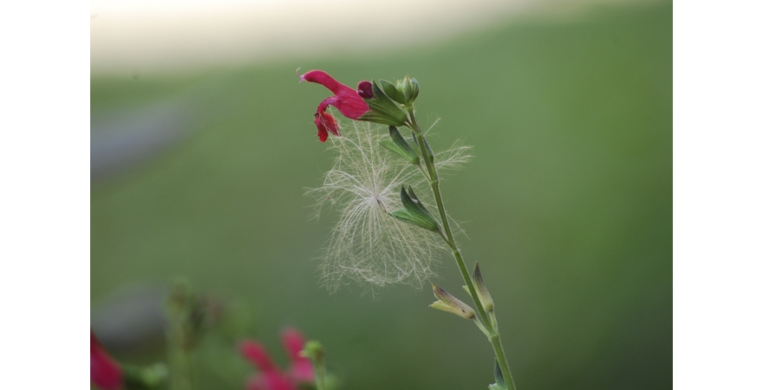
The photo places point x=401, y=257 at a depth of 20.0 cm.
In this image, the depth of the red flower at x=338, y=100 is roughly 16.7 cm.
The camera is separated from point x=390, y=179 by 19.8 cm.
